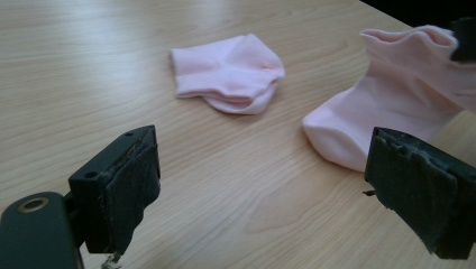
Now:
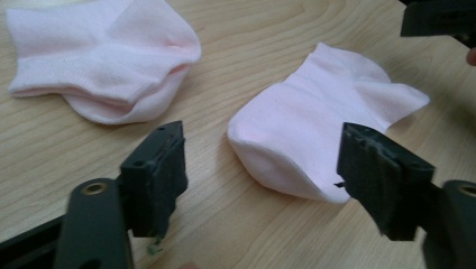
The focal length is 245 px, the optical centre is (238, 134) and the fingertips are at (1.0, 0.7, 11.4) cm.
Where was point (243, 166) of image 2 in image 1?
[313, 148]
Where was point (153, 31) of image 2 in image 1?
[253, 60]
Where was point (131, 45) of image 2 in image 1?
[241, 68]
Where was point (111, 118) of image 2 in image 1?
[236, 109]
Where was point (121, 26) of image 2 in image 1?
[234, 57]
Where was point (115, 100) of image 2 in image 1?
[240, 97]
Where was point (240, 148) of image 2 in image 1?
[313, 131]
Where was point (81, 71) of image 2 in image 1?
[217, 82]
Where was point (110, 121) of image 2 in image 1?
[236, 111]
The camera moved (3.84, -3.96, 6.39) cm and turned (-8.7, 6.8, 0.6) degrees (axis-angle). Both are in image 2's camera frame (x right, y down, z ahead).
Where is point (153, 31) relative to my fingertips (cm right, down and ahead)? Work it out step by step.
Same point in image 1: (253, 60)
Lens distortion: small
Corrected for the turn = (253, 60) rotated by (8.7, -6.8, -0.6) degrees = (223, 17)
Disparity in x = 223 - 153 = 70 px
Pixels from centre = 223 - 238 = -15 px
Depth = (focal length * move right - pixels from centre * move ahead) / disparity = (245 * 3.84 - (-15) * 6.39) / 70 = (940.8 - (-95.85)) / 70 = 1036.65 / 70 = 14.8 cm
Right of the camera = (x - centre x) * depth / focal length = (153 - 238) * 14.8 / 245 = -5.1 cm
Down from the camera = (y - centre y) * depth / focal length = (31 - 134) * 14.8 / 245 = -6.2 cm
From the fingertips = (right, down, depth) - fingertips = (-5.1, -6.2, 14.8) - (1.0, 0.7, 11.4) = (-6.1, -6.9, 3.4) cm
Is that point where the fingertips would close? no
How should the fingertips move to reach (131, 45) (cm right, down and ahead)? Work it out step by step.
Same point in image 1: (241, 68)
Lens distortion: small
Corrected for the turn = (241, 68) rotated by (8.7, -6.8, -0.6) degrees = (210, 26)
Disparity in x = 210 - 131 = 79 px
Pixels from centre = 210 - 238 = -28 px
Depth = (focal length * move right - pixels from centre * move ahead) / disparity = (245 * 3.84 - (-28) * 6.39) / 79 = (940.8 - (-178.92)) / 79 = 1119.72 / 79 = 14.2 cm
Right of the camera = (x - centre x) * depth / focal length = (131 - 238) * 14.2 / 245 = -6.2 cm
Down from the camera = (y - centre y) * depth / focal length = (45 - 134) * 14.2 / 245 = -5.2 cm
From the fingertips = (right, down, depth) - fingertips = (-6.2, -5.2, 14.2) - (1.0, 0.7, 11.4) = (-7.2, -5.9, 2.8) cm
Is that point where the fingertips would close? no
